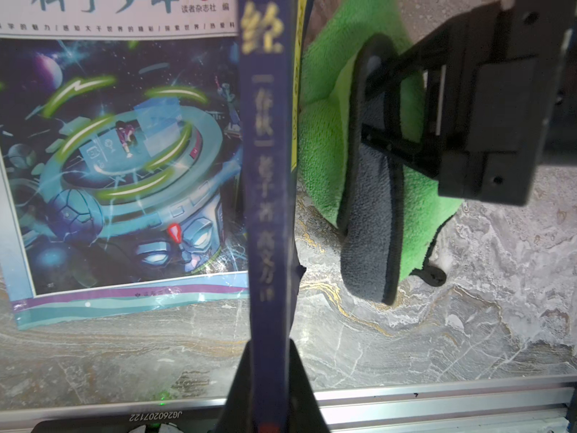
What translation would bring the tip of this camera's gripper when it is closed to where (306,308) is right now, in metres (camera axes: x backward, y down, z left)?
(-0.139, 0.033, -0.023)

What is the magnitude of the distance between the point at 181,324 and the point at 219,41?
0.209 meters

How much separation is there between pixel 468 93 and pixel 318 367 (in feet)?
0.802

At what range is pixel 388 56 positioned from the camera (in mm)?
135

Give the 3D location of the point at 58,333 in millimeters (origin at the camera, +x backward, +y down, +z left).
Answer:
(-185, 89, 187)

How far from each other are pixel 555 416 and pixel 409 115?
1.502ft

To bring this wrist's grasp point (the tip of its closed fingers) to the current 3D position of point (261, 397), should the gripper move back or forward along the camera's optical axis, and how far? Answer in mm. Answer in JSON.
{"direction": "back", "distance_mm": 36}

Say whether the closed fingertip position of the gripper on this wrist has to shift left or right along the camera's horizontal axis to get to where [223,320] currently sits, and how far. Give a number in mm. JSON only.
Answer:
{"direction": "left", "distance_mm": 53}

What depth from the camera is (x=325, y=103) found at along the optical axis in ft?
0.496

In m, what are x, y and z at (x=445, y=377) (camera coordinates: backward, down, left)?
(-0.291, 0.172, -0.177)

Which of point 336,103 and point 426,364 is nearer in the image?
point 336,103

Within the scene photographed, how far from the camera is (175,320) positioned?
8.08 inches

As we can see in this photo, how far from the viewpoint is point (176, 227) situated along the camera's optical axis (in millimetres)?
179

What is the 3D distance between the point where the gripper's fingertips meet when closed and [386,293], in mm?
93

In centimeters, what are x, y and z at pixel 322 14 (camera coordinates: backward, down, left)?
(-18.0, -14.0, -2.4)

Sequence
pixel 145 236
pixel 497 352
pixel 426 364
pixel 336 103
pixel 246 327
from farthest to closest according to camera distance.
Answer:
1. pixel 497 352
2. pixel 426 364
3. pixel 246 327
4. pixel 145 236
5. pixel 336 103

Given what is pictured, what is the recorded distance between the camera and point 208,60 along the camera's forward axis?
15.8 centimetres

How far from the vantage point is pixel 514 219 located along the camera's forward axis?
26.8cm

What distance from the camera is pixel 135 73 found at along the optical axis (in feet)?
0.490

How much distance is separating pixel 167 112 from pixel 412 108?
0.152 meters

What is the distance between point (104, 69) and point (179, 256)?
12.8cm

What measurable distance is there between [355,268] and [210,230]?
110mm

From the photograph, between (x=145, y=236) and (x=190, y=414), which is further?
(x=190, y=414)

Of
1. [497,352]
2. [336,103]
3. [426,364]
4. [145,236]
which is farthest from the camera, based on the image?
[497,352]

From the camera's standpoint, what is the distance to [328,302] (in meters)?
0.239

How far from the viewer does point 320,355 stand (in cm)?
24.8

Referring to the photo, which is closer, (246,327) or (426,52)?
(426,52)
